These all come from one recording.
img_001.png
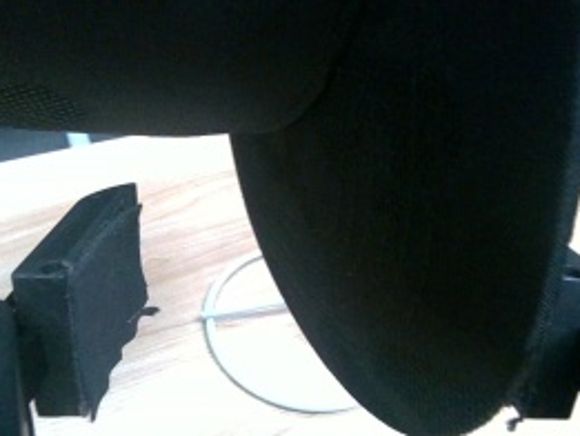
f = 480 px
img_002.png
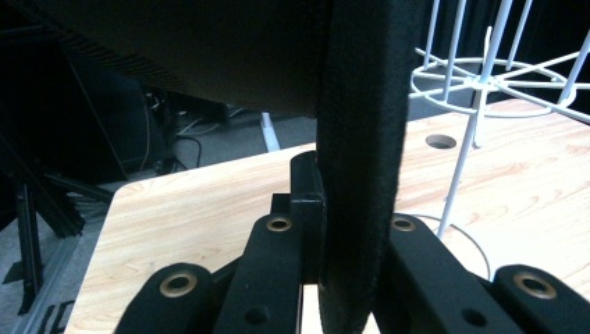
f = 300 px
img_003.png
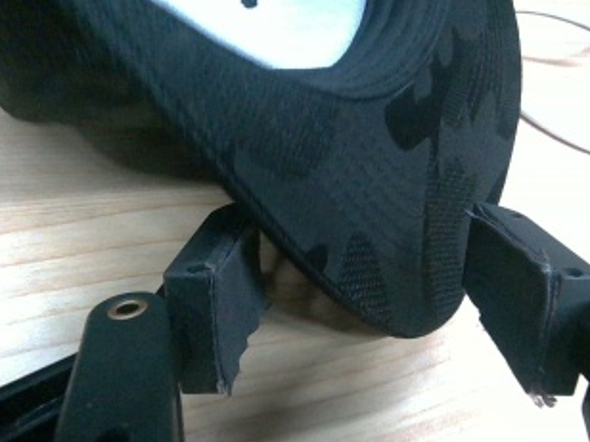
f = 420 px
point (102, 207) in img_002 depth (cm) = 132.9
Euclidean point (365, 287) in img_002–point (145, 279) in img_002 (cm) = 35.6
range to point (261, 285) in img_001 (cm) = 35.3
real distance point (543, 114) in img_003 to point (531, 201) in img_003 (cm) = 6.3
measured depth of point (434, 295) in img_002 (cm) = 5.4
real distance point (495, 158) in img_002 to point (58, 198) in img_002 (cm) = 141.6
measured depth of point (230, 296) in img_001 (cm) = 34.1
